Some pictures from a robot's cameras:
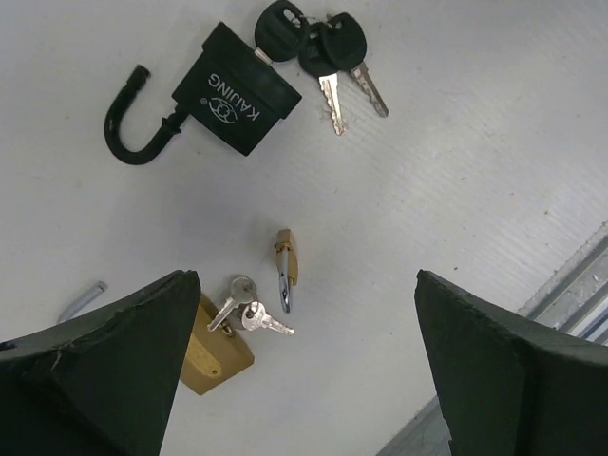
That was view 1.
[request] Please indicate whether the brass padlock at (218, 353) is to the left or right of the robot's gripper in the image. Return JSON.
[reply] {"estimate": "left"}
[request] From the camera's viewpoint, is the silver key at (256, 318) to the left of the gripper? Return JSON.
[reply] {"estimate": true}
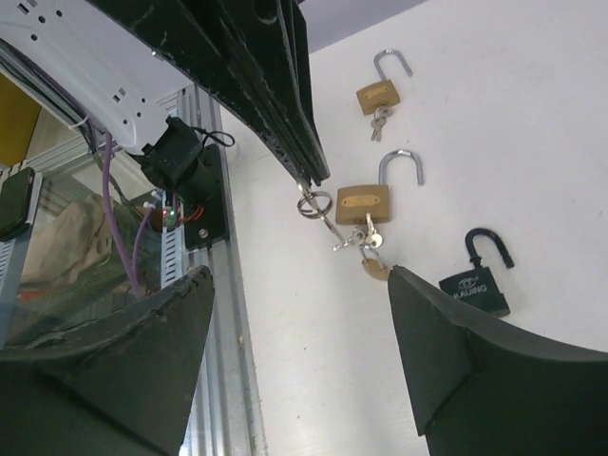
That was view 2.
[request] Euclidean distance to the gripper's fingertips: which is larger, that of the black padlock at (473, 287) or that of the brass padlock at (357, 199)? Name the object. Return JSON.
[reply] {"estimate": "brass padlock"}
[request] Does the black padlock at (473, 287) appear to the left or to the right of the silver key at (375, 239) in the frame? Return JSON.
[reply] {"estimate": "right"}
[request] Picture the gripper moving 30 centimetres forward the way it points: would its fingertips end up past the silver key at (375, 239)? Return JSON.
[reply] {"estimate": true}
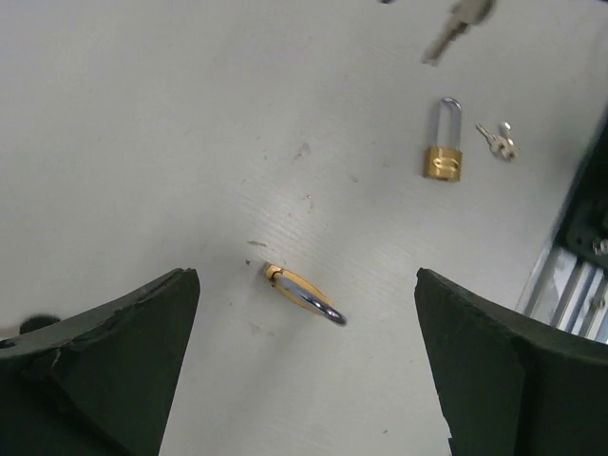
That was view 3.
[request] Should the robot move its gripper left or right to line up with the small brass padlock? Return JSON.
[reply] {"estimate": "right"}
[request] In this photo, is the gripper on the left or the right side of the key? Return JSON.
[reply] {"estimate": "left"}
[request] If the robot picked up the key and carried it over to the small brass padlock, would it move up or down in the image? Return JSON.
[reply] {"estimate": "down"}
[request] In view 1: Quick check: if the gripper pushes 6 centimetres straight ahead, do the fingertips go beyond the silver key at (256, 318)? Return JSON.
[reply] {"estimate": true}
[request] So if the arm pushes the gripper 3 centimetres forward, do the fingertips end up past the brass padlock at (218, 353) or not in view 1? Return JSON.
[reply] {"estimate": true}
